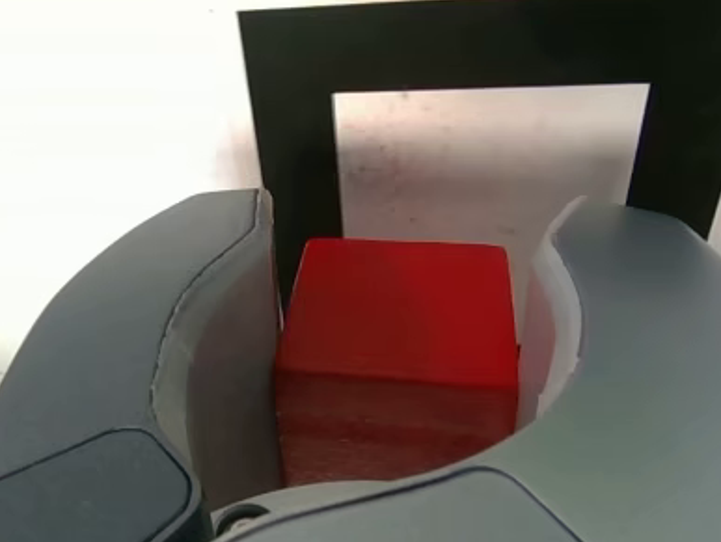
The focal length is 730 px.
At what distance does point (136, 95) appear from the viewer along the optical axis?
0.509 feet

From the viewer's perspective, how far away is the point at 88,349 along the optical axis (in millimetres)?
82

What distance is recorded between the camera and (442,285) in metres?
0.133

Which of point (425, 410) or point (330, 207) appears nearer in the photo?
point (425, 410)

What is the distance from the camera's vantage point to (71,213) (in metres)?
0.177

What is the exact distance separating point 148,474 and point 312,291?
0.067 meters

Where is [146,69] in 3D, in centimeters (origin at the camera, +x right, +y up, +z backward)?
(-4.6, 4.3, -15.1)

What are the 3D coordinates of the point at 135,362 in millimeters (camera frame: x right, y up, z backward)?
(-26, -10, -80)

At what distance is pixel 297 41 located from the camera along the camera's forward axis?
5.73 inches

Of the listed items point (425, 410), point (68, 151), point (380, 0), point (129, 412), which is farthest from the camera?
point (68, 151)

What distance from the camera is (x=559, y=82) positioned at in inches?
5.82

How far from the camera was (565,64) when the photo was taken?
5.72 inches

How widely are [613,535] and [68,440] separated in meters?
0.051

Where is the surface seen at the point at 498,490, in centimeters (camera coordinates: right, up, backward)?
(1.1, -1.8, -6.3)

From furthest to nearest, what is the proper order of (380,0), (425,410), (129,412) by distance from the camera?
(380,0)
(425,410)
(129,412)

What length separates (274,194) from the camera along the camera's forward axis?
0.169 meters

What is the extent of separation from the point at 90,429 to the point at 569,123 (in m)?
0.116

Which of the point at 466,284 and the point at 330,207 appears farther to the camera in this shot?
the point at 330,207

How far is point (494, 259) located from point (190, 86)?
0.073m

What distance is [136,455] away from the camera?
2.76 inches

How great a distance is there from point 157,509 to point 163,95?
111mm

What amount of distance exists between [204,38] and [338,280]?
0.058 meters

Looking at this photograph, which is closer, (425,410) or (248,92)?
(425,410)
